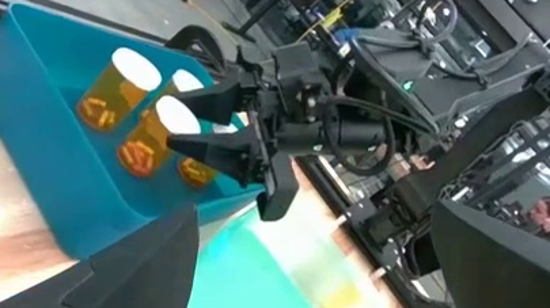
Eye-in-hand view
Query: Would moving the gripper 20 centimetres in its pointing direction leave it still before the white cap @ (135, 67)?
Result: Yes.
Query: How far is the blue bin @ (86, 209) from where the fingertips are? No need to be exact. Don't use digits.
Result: Twenty-one centimetres.
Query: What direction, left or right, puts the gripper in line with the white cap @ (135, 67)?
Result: Left.
